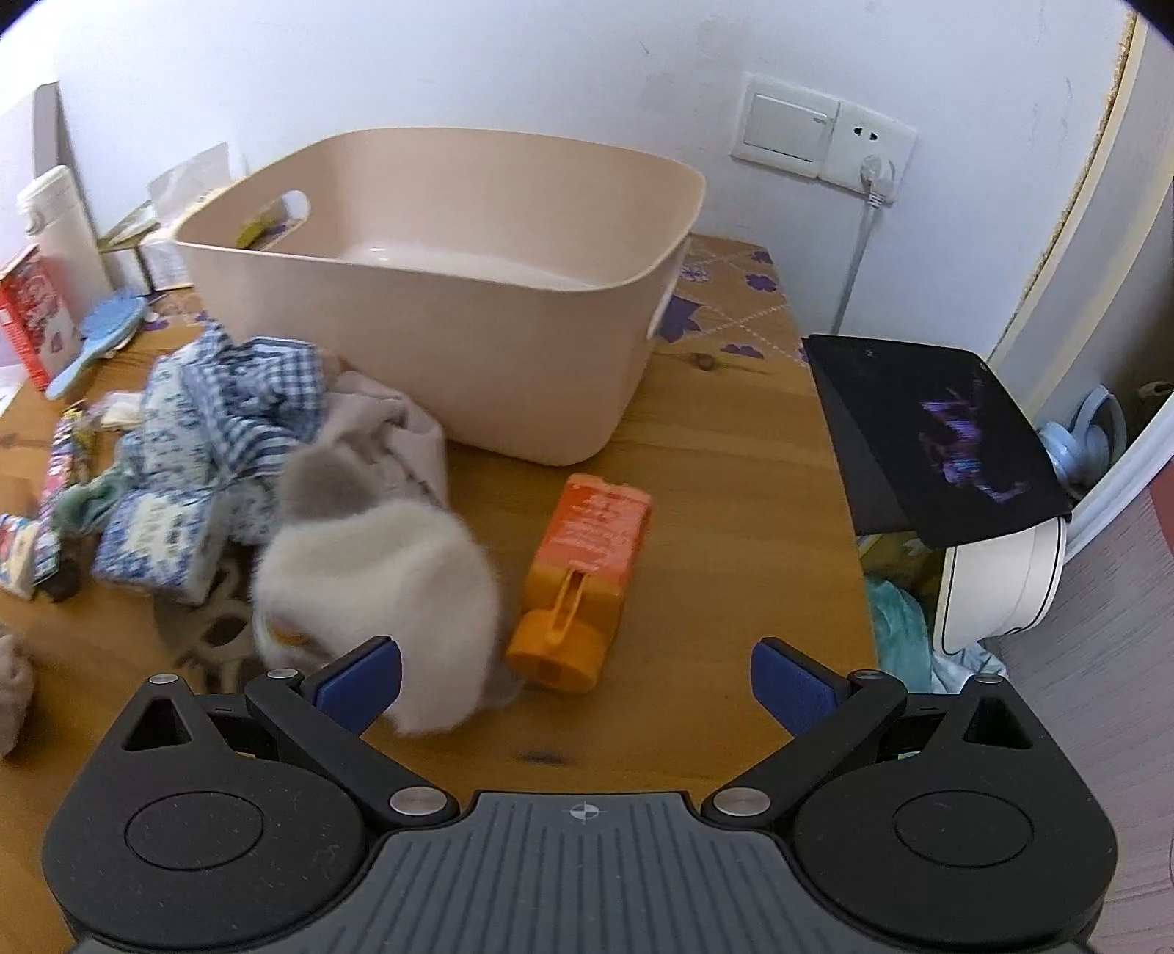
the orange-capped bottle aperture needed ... 1.2 inches
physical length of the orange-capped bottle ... 3.0 inches
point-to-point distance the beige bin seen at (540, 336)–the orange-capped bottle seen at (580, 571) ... 3.2 inches
